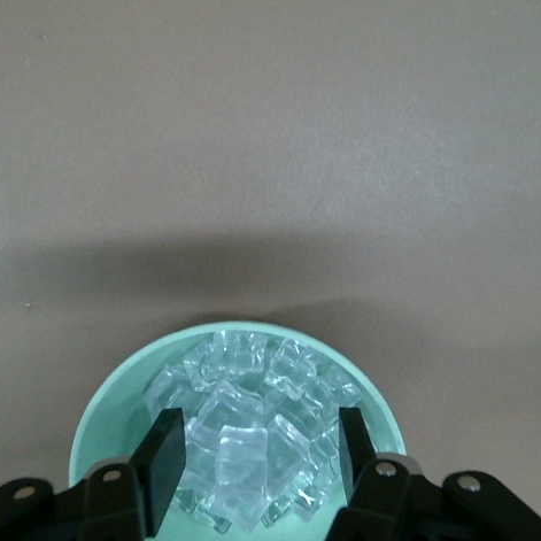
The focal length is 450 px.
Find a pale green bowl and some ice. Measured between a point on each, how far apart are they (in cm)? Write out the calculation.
Pale green bowl: pixel (115, 423), depth: about 19.0 cm
Ice: pixel (291, 373), depth: about 19.8 cm
Difference across the image: about 7.8 cm
Depth difference = 19.8 - 19.0 = 0.8 cm
Total distance = sqrt(difference across the image^2 + depth difference^2) = sqrt(7.8^2 + 0.8^2) = 7.8 cm
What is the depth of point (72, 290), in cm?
22.1
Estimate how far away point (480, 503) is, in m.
0.098
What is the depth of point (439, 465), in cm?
23.0
